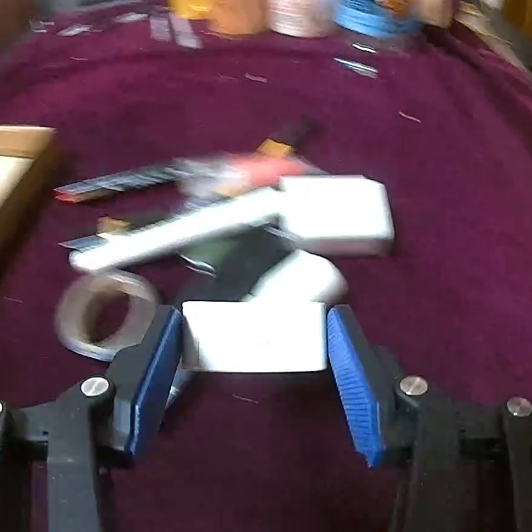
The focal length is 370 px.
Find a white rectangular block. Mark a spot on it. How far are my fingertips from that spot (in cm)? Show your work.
Where the fingertips would meet: pixel (255, 320), depth ≈ 12.9 cm
White rectangular block: pixel (256, 335), depth ≈ 10.3 cm
Ahead = object depth - fingertip depth = 10.3 - 12.9 = -2.6 cm
Right of the fingertips ≈ 0.0 cm
Down from the fingertips ≈ -0.3 cm
Straight-line distance = √(ahead² + right² + down²) = √((-2.6)² + 0.0² + (-0.3)²) = 2.6 cm
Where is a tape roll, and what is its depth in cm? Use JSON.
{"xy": [91, 291], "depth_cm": 21.5}
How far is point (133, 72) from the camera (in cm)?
41.8
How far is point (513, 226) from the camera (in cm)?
22.6
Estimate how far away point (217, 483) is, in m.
0.148
